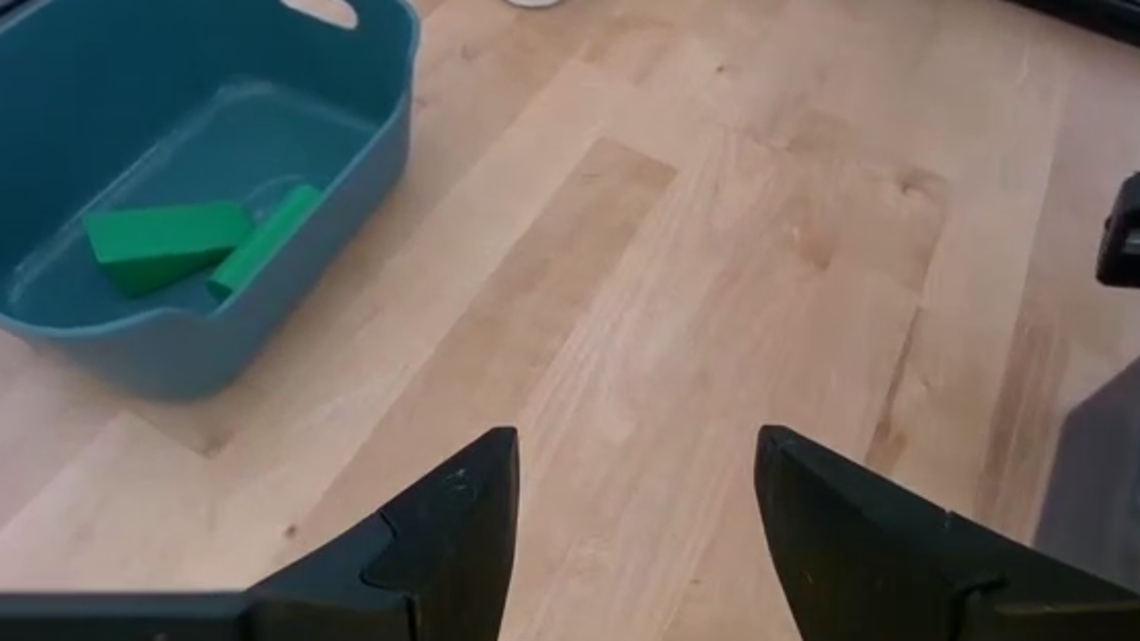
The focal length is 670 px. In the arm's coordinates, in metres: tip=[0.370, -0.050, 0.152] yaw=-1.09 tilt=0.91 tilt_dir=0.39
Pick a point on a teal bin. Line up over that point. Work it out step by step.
Teal bin: at (159, 91)
Spot straight below the gripper: (550, 631)
Error right in the picture ~ -0.200 m
Error up in the picture ~ 0.239 m
Picture right, in the arm's axes = (cos(yaw), sin(yaw)) = (cos(-1.09), sin(-1.09)) = (0.462, -0.887)
Picture up, in the arm's axes = (-sin(yaw), cos(yaw)) = (0.887, 0.462)
Move = error right * picture right + error up * picture up = -0.200 * (0.462, -0.887) + 0.239 * (0.887, 0.462) = (0.120, 0.288) m
New position = tip + move = (0.370, -0.050) + (0.120, 0.288) = (0.490, 0.238) m
Length of the move = sqrt(0.120**2 + 0.288**2) = 0.312 m
Already lined up (within 0.02 m)? 0.312 >= 0.02, so no
